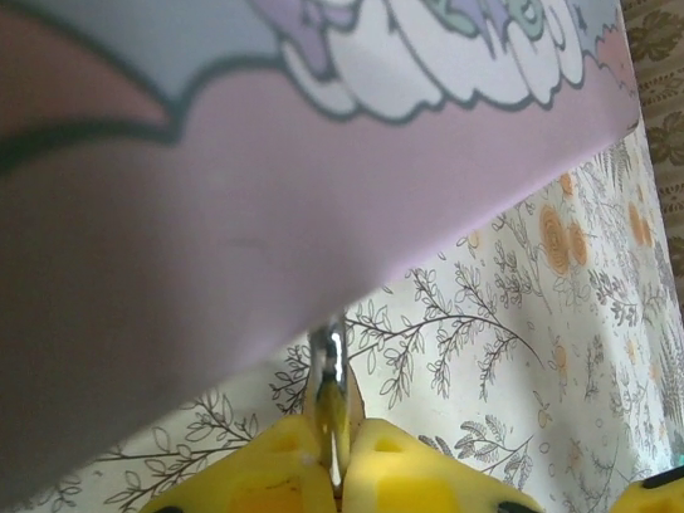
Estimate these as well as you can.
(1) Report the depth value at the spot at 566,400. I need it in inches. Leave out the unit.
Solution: 9.6
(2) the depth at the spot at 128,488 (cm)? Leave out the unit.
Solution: 8.5
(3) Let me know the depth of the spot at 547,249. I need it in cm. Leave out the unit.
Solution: 26.4
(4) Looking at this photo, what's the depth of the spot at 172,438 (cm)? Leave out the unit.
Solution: 9.3
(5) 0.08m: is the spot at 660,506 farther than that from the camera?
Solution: Yes
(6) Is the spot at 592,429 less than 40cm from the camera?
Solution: Yes
